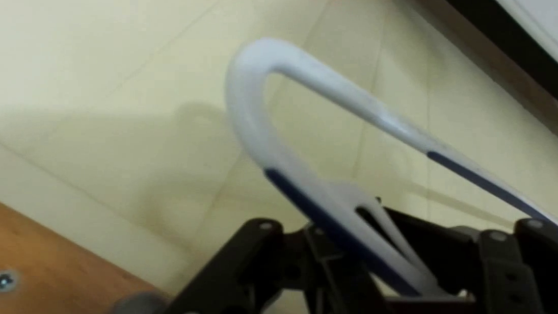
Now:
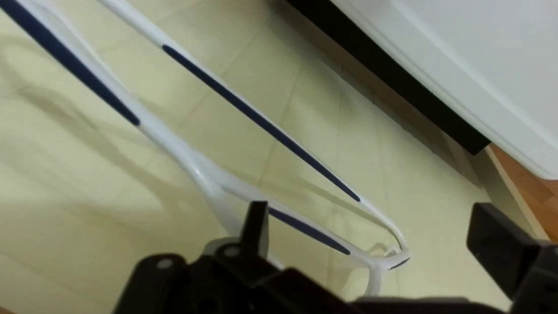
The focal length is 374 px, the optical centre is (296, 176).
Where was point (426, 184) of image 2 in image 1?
[553, 178]
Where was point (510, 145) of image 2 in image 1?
out of view
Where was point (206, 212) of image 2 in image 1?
hidden
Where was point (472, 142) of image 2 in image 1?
out of view
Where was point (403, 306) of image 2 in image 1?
on the gripper
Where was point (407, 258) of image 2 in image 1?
hidden
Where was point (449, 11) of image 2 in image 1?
out of view
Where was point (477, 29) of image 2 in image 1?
out of view
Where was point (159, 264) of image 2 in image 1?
on the gripper
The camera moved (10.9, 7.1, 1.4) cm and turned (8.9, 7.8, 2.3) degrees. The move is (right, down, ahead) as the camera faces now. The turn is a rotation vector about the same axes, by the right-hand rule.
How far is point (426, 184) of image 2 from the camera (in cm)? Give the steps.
In image 1: (553, 178)
Lens distortion: small
Corrected for the turn = (553, 178) rotated by (-8.9, -7.8, -2.3) degrees = (487, 226)
Shift in x = 487 - 426 = 61 px
Pixels from centre = 487 - 296 = 191 px
Depth = (focal length * move right - pixels from centre * move ahead) / shift = (374 * 10.9 - 191 * 1.4) / 61 = (4076.6 - 267.4) / 61 = 3809.2 / 61 = 62.4 cm
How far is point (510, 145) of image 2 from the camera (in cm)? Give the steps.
In image 1: out of view, so can't triangulate
Estimated depth ~ 62.9 cm
